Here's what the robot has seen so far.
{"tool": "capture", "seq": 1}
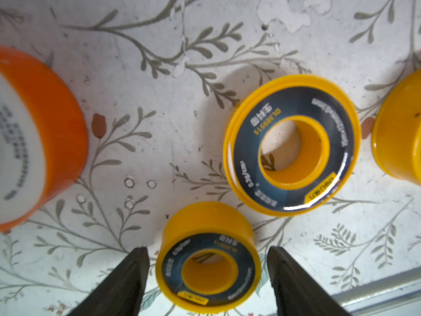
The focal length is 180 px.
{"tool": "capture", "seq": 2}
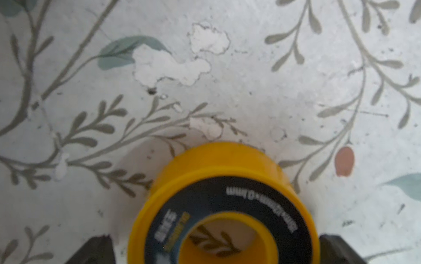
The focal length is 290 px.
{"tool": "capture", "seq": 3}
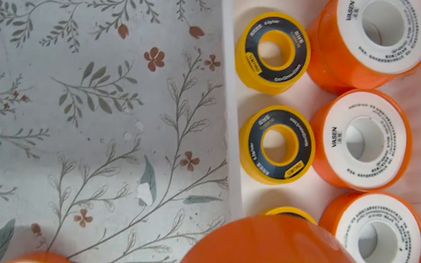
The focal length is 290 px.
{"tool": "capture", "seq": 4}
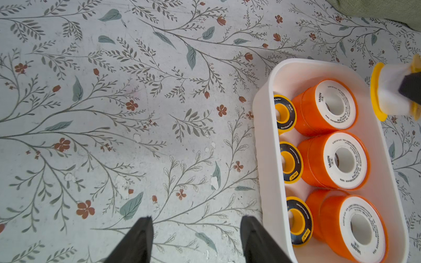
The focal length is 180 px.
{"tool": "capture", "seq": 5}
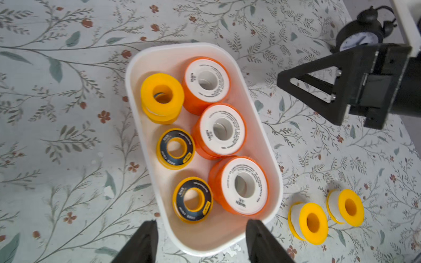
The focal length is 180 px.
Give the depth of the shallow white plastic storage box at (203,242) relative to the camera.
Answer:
The camera is 20.7 centimetres from the shallow white plastic storage box at (203,242).
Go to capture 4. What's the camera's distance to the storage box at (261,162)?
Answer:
23.5 centimetres, roughly.
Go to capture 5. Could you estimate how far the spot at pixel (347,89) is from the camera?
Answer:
It's 17.2 centimetres away.
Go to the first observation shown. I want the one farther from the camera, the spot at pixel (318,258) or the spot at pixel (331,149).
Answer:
It's the spot at pixel (318,258).
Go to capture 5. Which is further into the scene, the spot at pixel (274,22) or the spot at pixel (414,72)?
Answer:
The spot at pixel (274,22), I'd say.
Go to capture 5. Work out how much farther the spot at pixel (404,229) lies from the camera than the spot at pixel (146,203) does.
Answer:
The spot at pixel (404,229) is 14.8 centimetres farther back.
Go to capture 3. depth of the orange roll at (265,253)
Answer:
About 7.0 centimetres from the camera.
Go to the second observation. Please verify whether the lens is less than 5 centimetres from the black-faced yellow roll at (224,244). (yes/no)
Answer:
no
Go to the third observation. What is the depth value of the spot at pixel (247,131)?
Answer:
21.2 centimetres from the camera.
